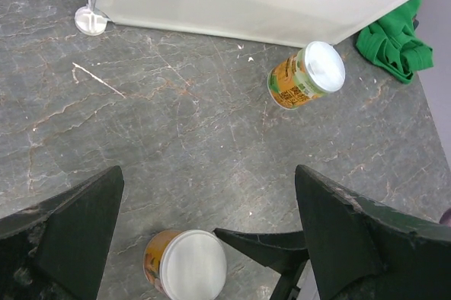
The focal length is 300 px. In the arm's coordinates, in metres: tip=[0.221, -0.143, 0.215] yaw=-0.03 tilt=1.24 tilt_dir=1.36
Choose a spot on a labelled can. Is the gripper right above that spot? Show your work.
Labelled can: pixel (312, 73)
Where the gripper would land: (121, 203)
Error right in the image ≈ 0.217 m
Error up in the image ≈ 0.170 m
Image right, in the arm's axes = (cos(yaw), sin(yaw)) = (cos(-0.03), sin(-0.03)) = (1.000, -0.030)
Image up, in the arm's axes = (-sin(yaw), cos(yaw)) = (0.030, 1.000)
Move = error right × image right + error up × image up = 0.217 × (1.000, -0.030) + 0.170 × (0.030, 1.000) = (0.222, 0.163) m
Goal = tip + move = (0.221, -0.143) + (0.222, 0.163) = (0.443, 0.020) m
Distance to move = √(0.222² + 0.163²) = 0.275 m
Lined up (within 0.02 m)? 0.275 ≥ 0.02, so no
